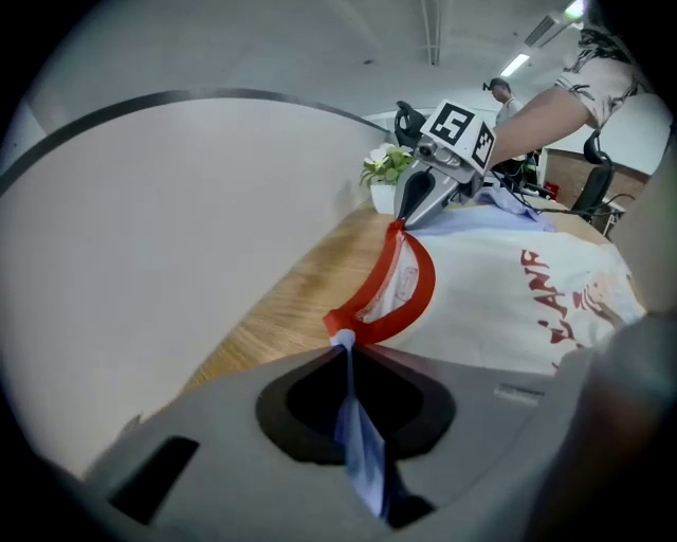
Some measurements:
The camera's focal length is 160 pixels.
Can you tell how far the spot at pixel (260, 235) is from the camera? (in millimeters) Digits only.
204
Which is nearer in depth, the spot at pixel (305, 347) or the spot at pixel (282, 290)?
spot at pixel (305, 347)
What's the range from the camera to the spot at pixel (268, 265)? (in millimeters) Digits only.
222
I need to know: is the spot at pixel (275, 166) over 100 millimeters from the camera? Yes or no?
Yes.
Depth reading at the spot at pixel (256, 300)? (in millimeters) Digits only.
208
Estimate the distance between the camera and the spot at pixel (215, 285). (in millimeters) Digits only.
155
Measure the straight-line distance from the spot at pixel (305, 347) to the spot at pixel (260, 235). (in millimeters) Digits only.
156
